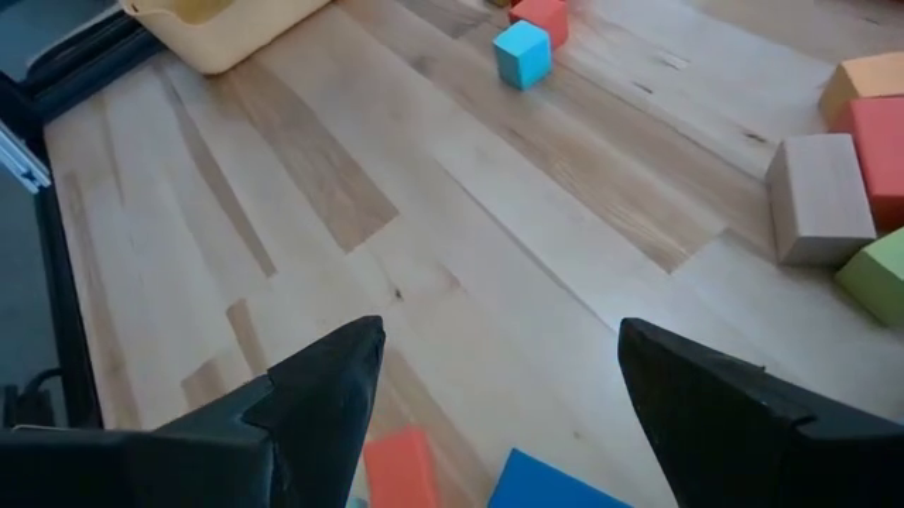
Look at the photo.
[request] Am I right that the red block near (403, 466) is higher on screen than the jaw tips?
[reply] no
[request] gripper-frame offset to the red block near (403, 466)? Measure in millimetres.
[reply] 37 mm left, then 112 mm down, then 70 mm forward
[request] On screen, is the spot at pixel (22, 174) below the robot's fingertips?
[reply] no
